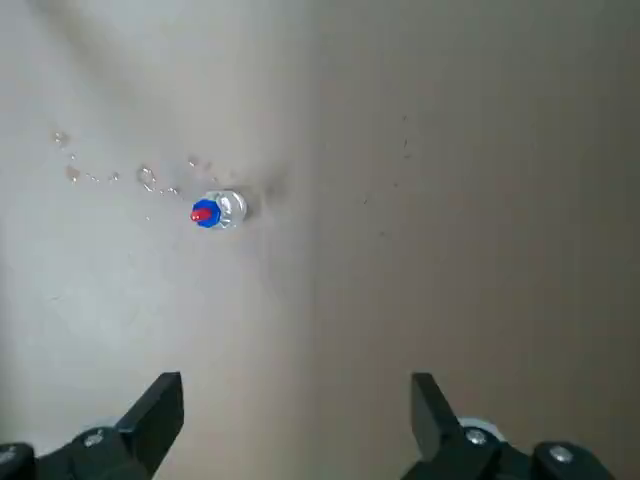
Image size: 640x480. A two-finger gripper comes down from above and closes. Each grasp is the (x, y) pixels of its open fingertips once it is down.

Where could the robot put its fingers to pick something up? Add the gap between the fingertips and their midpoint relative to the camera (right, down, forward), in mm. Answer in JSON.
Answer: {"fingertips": [[210, 190], [218, 233]], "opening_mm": 57, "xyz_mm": [-140, -39, 506]}

